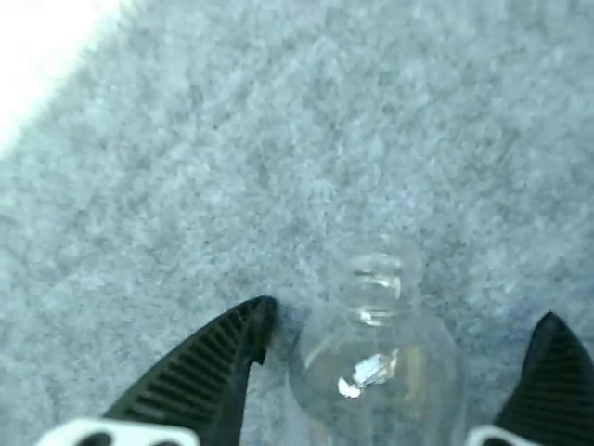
Determine whether point column 69, row 24 is located at a distance greater than 5 centimetres from the camera.

Yes.

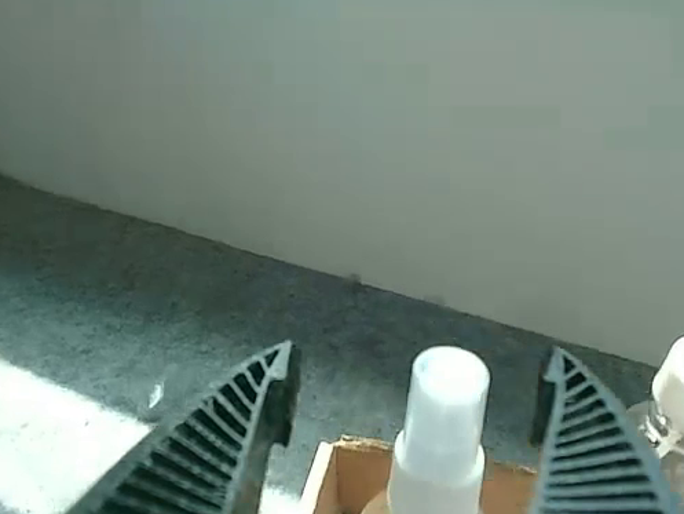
Determine whether point column 201, row 233 is located at a distance greater than 120 centimetres from the camera.

No.

